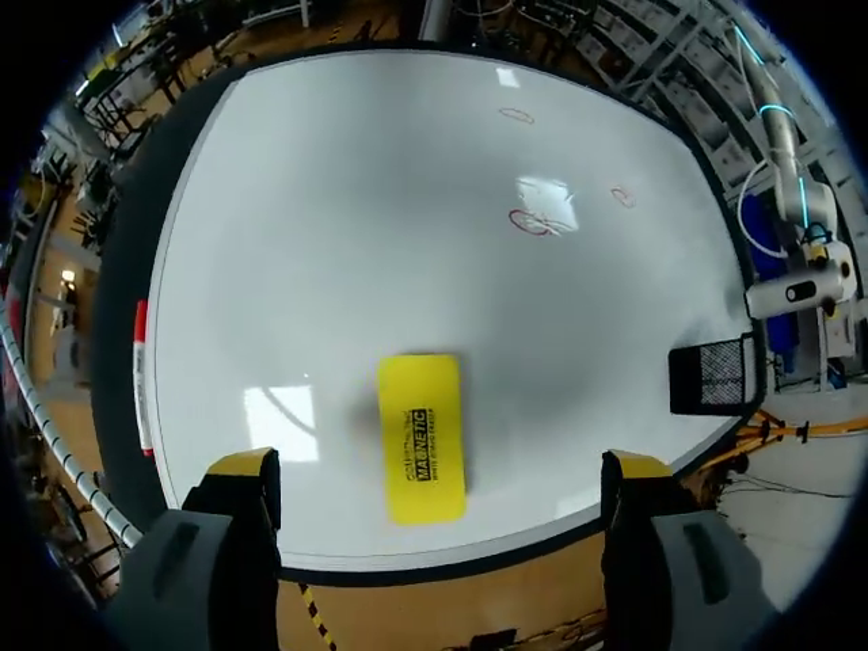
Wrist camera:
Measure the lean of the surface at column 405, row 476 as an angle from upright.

About 88°

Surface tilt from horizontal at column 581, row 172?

About 0°

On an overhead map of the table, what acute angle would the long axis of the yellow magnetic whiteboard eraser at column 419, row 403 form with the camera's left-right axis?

About 87°

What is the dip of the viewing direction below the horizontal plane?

About 77°

